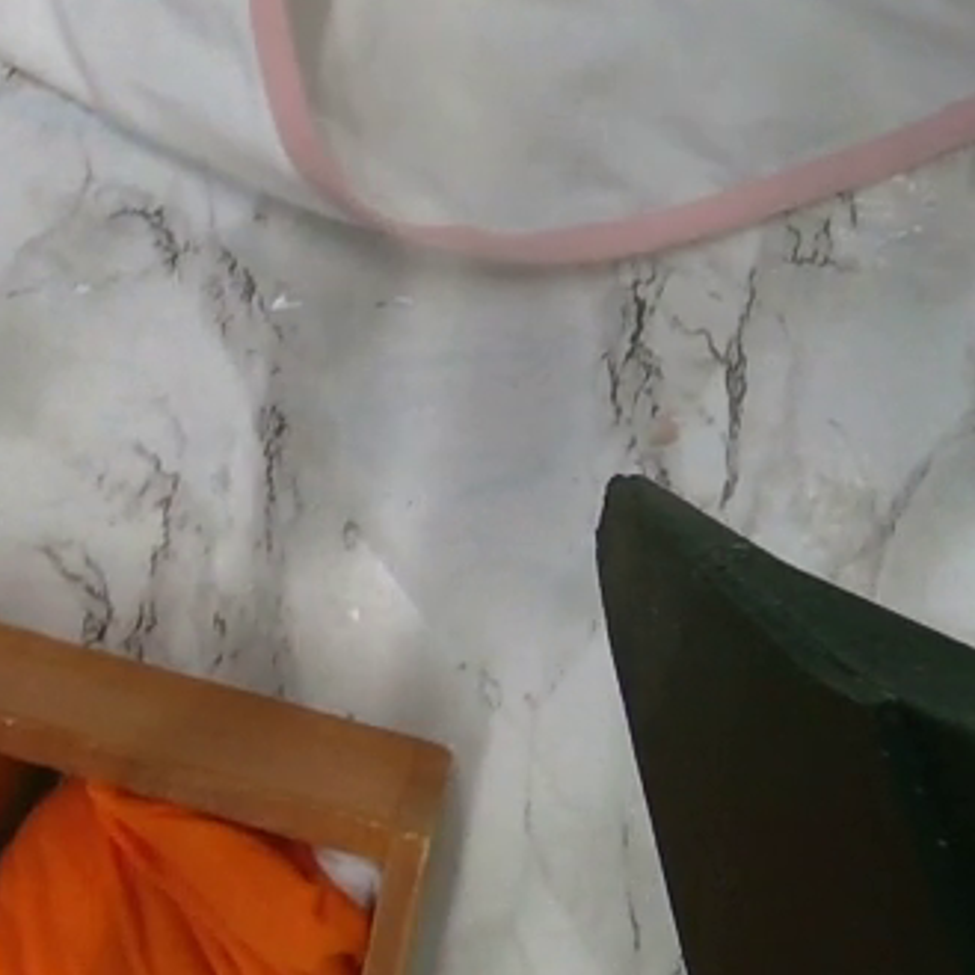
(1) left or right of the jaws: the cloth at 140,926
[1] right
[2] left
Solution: 2
